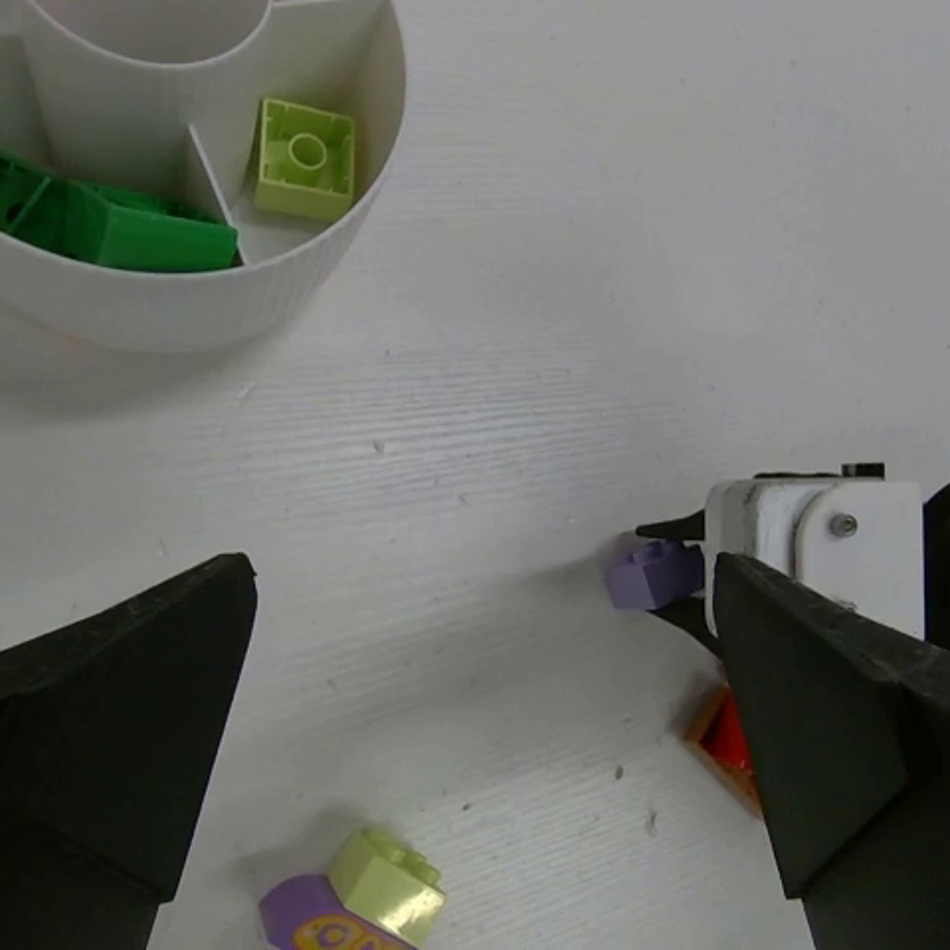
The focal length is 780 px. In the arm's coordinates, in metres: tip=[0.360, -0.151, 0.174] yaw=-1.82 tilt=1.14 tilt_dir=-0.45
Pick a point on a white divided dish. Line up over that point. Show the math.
White divided dish: pixel (127, 94)
Going straight down, the gripper lands at: (329, 609)
Gap right in the image ≈ -0.075 m
Gap up in the image ≈ 0.121 m
Image right, in the arm's axes = (cos(yaw), sin(yaw)) = (cos(-1.82), sin(-1.82)) = (-0.247, -0.969)
Image up, in the arm's axes = (-sin(yaw), cos(yaw)) = (0.969, -0.247)
Move = gap right · image right + gap up · image up = -0.075 · (-0.247, -0.969) + 0.121 · (0.969, -0.247) = (0.136, 0.043) m
New position = tip + move = (0.360, -0.151) + (0.136, 0.043) = (0.496, -0.108) m
Length of the move = √(0.136² + 0.043²) = 0.143 m
Already lined up (within 0.02 m)? 0.143 ≥ 0.02, so no
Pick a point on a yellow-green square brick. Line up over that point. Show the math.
Yellow-green square brick: pixel (380, 879)
Going straight down, the gripper lands at: (329, 609)
Gap right in the image ≈ 0.015 m
Gap up in the image ≈ -0.091 m
Image right, in the arm's axes = (cos(yaw), sin(yaw)) = (cos(-1.82), sin(-1.82)) = (-0.247, -0.969)
Image up, in the arm's axes = (-sin(yaw), cos(yaw)) = (0.969, -0.247)
Move = gap right · image right + gap up · image up = 0.015 · (-0.247, -0.969) + (-0.091) · (0.969, -0.247) = (-0.092, 0.008) m
New position = tip + move = (0.360, -0.151) + (-0.092, 0.008) = (0.268, -0.143) m
Length of the move = √((-0.092)² + 0.008²) = 0.092 m
Already lined up (within 0.02 m)? 0.092 ≥ 0.02, so no
